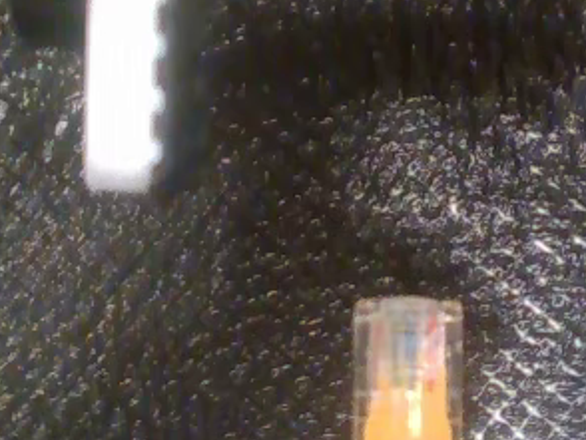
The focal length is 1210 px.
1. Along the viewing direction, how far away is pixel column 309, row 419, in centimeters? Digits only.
39.9
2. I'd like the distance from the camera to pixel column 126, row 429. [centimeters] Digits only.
40.3
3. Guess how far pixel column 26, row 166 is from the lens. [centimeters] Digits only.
40.9
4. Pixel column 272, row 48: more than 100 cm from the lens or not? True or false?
false
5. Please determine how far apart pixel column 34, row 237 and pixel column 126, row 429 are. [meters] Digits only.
0.069
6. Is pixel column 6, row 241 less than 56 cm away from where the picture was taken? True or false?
true
